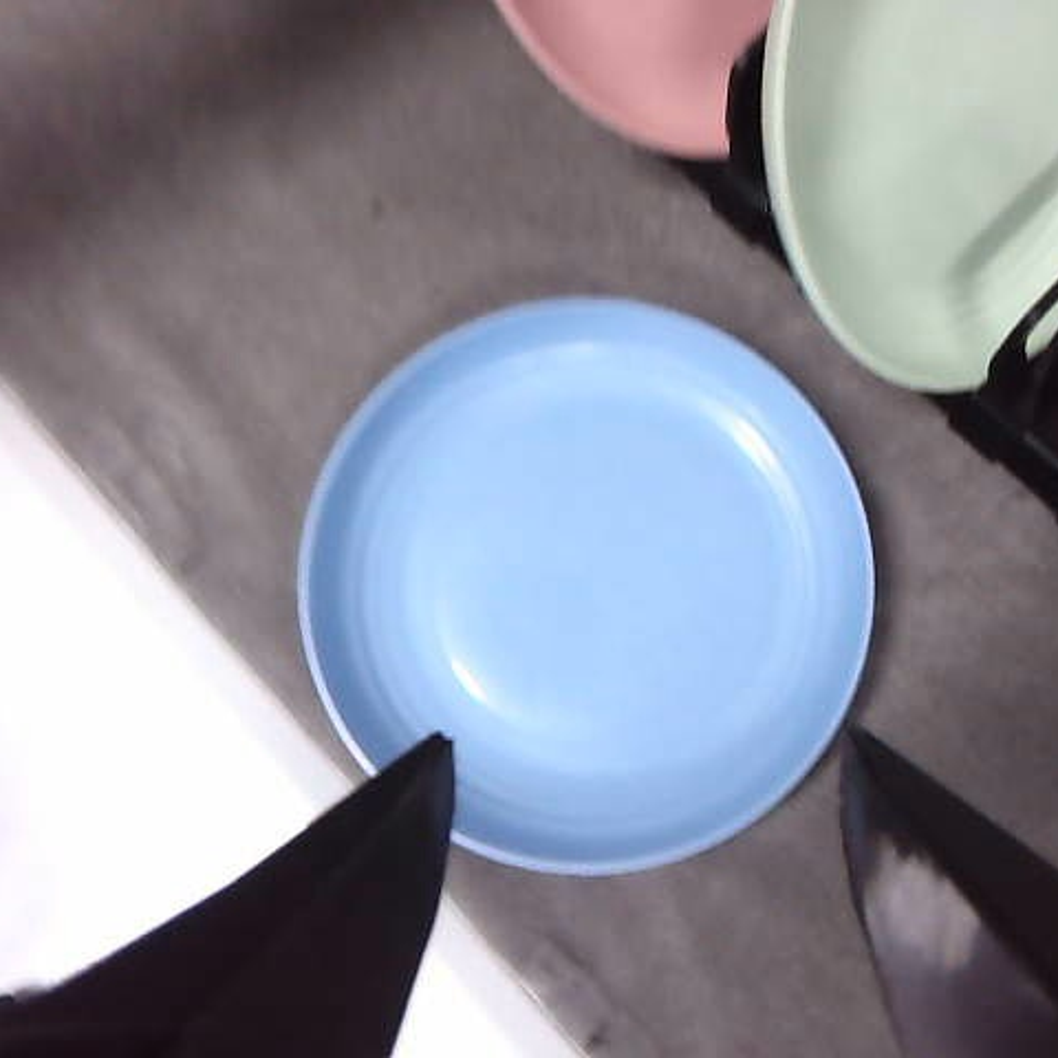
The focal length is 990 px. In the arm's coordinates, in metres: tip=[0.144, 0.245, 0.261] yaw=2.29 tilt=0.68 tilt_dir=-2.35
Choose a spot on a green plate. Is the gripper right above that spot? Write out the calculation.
Green plate: pixel (959, 142)
Going straight down, the gripper lands at: (678, 815)
Offset right in the image ~ 0.101 m
Offset up in the image ~ 0.232 m
Image right, in the arm's axes = (cos(yaw), sin(yaw)) = (cos(2.29), sin(2.29)) = (-0.659, 0.752)
Image up, in the arm's axes = (-sin(yaw), cos(yaw)) = (-0.752, -0.659)
Move = offset right * image right + offset up * image up = 0.101 * (-0.659, 0.752) + 0.232 * (-0.752, -0.659) = (-0.241, -0.077) m
Target = tip + move = (0.144, 0.245) + (-0.241, -0.077) = (-0.097, 0.168) m
Length of the move = sqrt((-0.241)**2 + (-0.077)**2) = 0.253 m
Lined up (within 0.02 m)? 0.253 >= 0.02, so no
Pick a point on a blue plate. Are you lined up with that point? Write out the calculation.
Blue plate: pixel (587, 560)
Going straight down, the gripper lands at: (678, 815)
Offset right in the image ~ -0.034 m
Offset up in the image ~ 0.091 m
Image right, in the arm's axes = (cos(yaw), sin(yaw)) = (cos(2.29), sin(2.29)) = (-0.659, 0.752)
Image up, in the arm's axes = (-sin(yaw), cos(yaw)) = (-0.752, -0.659)
Move = offset right * image right + offset up * image up = -0.034 * (-0.659, 0.752) + 0.091 * (-0.752, -0.659) = (-0.046, -0.086) m
Target = tip + move = (0.144, 0.245) + (-0.046, -0.086) = (0.098, 0.159) m
Length of the move = sqrt((-0.046)**2 + (-0.086)**2) = 0.098 m
Lined up (within 0.02 m)? 0.098 >= 0.02, so no
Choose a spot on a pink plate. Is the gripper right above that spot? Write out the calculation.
Pink plate: pixel (644, 65)
Going straight down, the gripper lands at: (678, 815)
Offset right in the image ~ -0.011 m
Offset up in the image ~ 0.268 m
Image right, in the arm's axes = (cos(yaw), sin(yaw)) = (cos(2.29), sin(2.29)) = (-0.659, 0.752)
Image up, in the arm's axes = (-sin(yaw), cos(yaw)) = (-0.752, -0.659)
Move = offset right * image right + offset up * image up = -0.011 * (-0.659, 0.752) + 0.268 * (-0.752, -0.659) = (-0.194, -0.185) m
Target = tip + move = (0.144, 0.245) + (-0.194, -0.185) = (-0.050, 0.060) m
Length of the move = sqrt((-0.194)**2 + (-0.185)**2) = 0.268 m
Lined up (within 0.02 m)? 0.268 >= 0.02, so no
